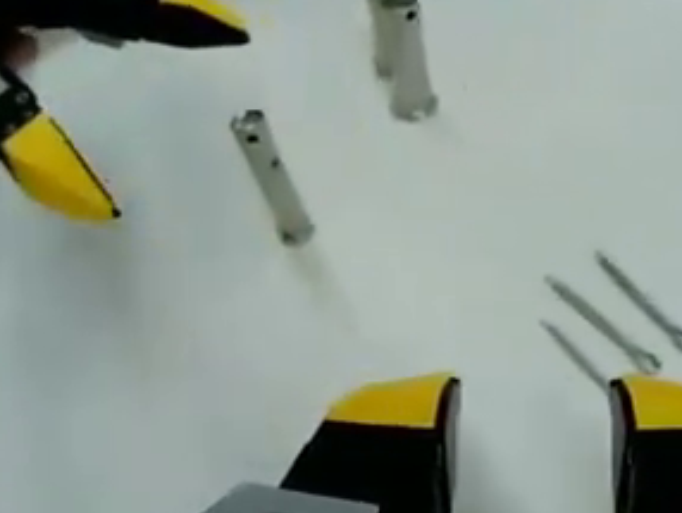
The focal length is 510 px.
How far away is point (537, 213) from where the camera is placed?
0.657ft

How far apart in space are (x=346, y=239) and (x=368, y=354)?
2.18 inches

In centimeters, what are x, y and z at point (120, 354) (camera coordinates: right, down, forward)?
(-10.4, 4.7, 21.5)

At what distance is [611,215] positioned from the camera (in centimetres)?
18.9

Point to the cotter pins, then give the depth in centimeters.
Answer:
[602, 323], 16.4 centimeters

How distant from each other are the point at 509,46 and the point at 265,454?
261mm

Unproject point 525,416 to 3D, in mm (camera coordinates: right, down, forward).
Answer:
(57, 55, 154)

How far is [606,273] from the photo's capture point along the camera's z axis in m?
0.174

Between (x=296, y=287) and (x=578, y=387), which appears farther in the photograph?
(x=296, y=287)

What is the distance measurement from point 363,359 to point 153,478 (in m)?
0.100

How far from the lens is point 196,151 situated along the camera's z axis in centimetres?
28.8

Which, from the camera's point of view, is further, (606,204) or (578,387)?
(606,204)

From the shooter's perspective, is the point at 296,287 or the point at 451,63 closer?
the point at 296,287

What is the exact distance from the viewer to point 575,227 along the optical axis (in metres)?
0.190

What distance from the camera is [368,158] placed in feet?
0.813

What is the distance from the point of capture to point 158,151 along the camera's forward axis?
0.300 metres

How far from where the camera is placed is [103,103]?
0.363 m

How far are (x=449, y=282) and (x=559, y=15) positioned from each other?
223 millimetres
